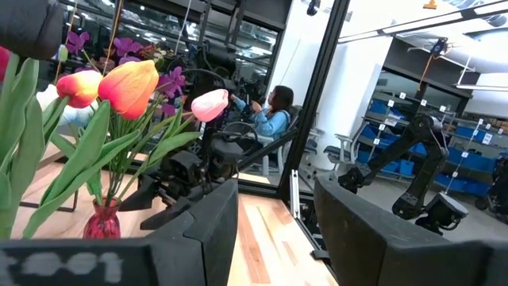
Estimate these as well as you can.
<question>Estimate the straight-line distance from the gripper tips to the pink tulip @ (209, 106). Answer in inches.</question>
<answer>9.0 in</answer>
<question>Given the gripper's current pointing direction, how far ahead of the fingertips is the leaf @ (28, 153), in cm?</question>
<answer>8.3 cm</answer>
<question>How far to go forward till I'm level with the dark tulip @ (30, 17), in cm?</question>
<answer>7.8 cm</answer>
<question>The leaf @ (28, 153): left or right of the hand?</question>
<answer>left</answer>
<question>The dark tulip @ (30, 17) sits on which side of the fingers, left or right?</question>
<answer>left</answer>
